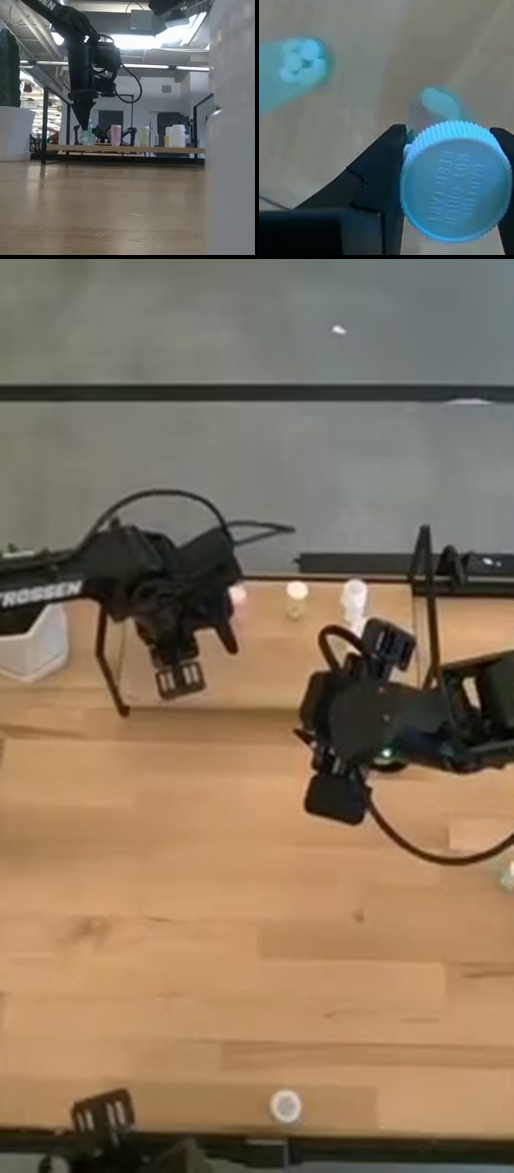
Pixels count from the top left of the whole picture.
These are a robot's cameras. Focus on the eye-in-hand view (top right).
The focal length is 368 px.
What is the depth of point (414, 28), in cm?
14.4
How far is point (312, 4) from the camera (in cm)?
15.0
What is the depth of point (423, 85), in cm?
14.9
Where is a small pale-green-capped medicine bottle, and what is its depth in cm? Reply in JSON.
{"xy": [455, 182], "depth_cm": 8.2}
